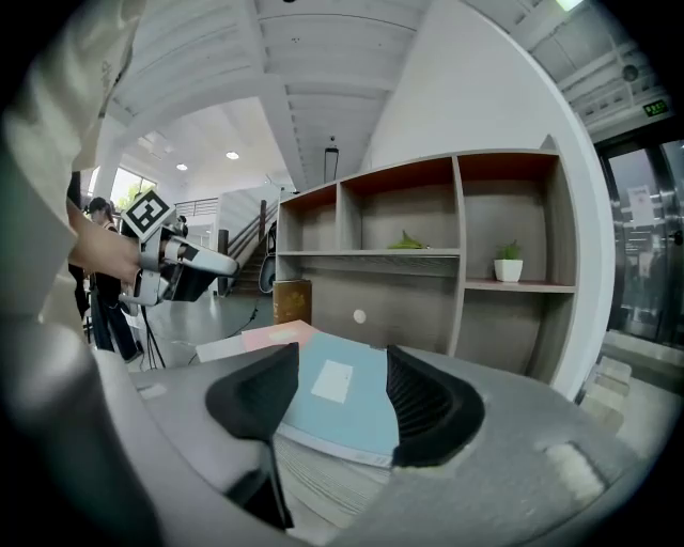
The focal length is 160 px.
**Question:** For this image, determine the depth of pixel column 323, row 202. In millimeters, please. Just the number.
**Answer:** 605

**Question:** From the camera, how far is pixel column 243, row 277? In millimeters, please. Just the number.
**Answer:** 3184

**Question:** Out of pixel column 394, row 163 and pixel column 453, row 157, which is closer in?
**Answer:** pixel column 453, row 157

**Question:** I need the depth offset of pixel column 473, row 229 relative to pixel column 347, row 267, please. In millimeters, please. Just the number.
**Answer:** -217

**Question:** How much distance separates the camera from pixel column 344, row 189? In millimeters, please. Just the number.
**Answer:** 452

